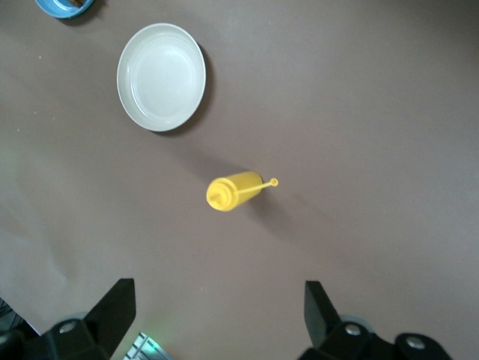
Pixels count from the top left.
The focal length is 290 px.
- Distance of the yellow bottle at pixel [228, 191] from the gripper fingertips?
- ~241 millimetres.
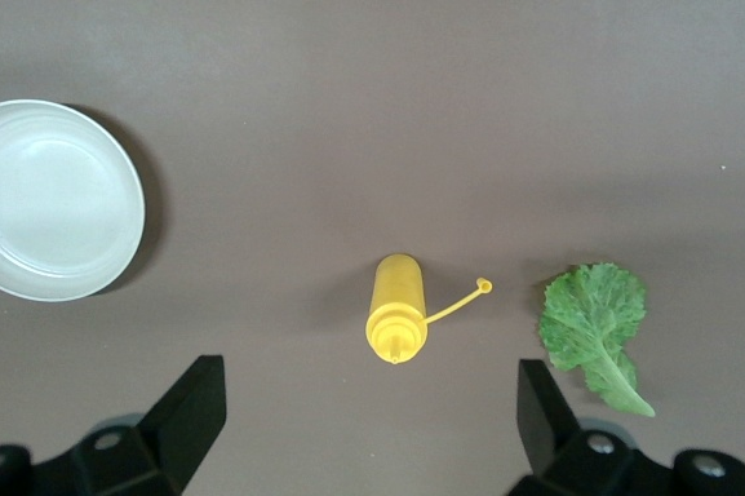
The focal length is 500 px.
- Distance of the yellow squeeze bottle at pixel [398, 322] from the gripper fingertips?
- ~215 millimetres.
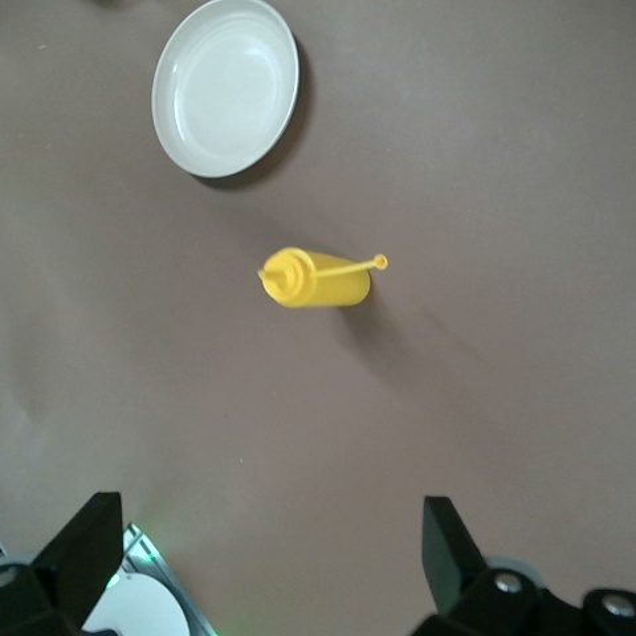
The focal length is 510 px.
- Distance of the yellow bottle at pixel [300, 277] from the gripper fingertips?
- ~259 millimetres.
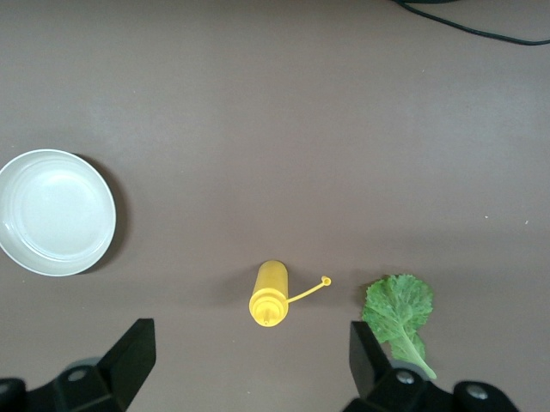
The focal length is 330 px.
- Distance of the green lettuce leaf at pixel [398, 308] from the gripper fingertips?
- ~422 millimetres.
